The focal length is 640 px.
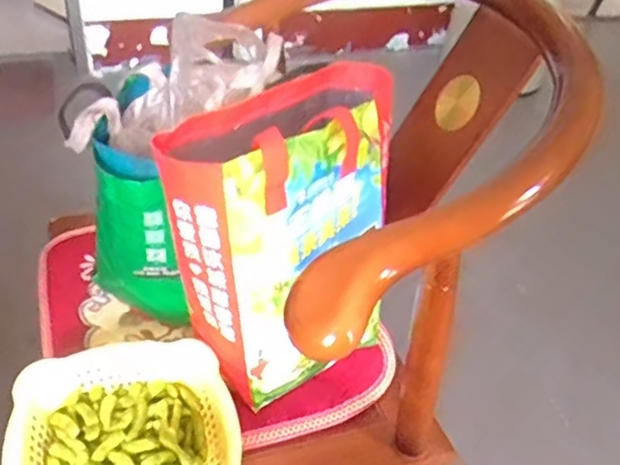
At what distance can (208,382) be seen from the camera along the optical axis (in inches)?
26.16

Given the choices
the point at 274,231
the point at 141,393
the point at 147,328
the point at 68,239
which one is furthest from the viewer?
the point at 68,239

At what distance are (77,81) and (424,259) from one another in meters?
1.905

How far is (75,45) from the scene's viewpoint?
2149mm

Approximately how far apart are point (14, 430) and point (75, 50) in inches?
71.90

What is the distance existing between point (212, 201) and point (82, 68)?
6.176 ft

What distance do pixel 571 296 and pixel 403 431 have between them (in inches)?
21.35

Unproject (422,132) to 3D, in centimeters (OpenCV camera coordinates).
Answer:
(13.8, -12.3, 79.4)

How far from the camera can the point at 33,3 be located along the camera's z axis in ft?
8.290

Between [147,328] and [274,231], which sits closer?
[274,231]

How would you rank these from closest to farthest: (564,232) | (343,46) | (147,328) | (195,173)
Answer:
(195,173), (147,328), (564,232), (343,46)

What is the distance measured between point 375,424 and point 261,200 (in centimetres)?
33.3

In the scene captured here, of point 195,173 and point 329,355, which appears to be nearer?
point 329,355

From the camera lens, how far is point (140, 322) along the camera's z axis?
794 mm

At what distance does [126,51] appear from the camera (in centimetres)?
213.7

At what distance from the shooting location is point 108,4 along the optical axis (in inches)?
80.05

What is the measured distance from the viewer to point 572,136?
557 mm

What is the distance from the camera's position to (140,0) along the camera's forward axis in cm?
200.8

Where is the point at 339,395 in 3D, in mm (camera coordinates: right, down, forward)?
(34, 192, 757)

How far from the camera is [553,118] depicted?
0.572 meters

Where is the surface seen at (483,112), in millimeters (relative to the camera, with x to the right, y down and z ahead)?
(185, -129, 692)

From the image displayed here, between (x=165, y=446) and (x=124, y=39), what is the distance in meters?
1.800

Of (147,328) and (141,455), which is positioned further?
(147,328)
